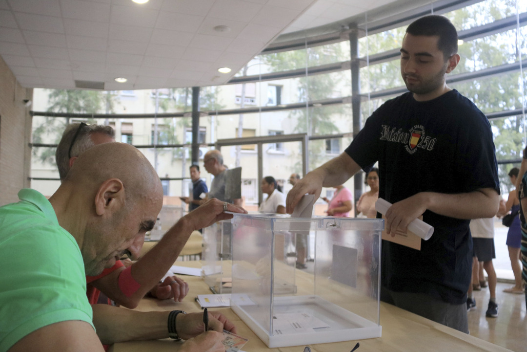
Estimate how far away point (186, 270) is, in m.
2.05
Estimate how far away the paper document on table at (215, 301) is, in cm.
142.2
